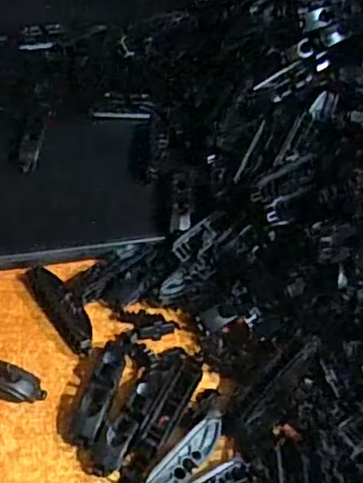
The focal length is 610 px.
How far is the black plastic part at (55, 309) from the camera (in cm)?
44.2
